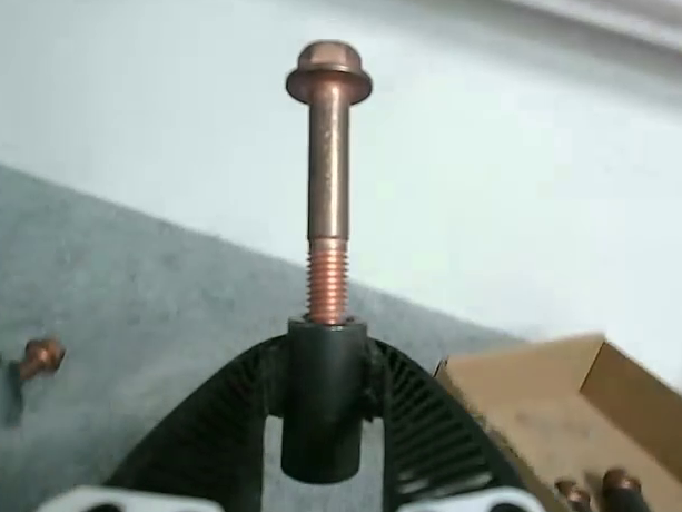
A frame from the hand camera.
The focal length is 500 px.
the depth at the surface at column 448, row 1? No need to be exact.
0.34 m from the camera.
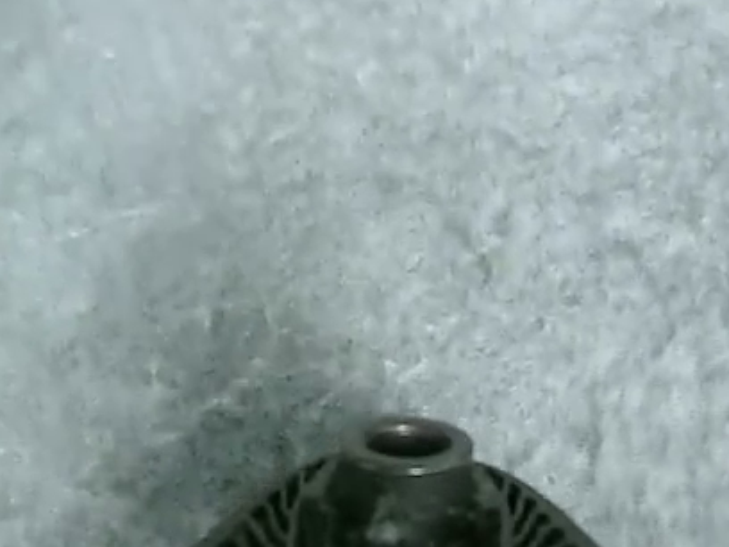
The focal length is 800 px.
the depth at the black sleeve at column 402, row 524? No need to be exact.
0.10 m from the camera.
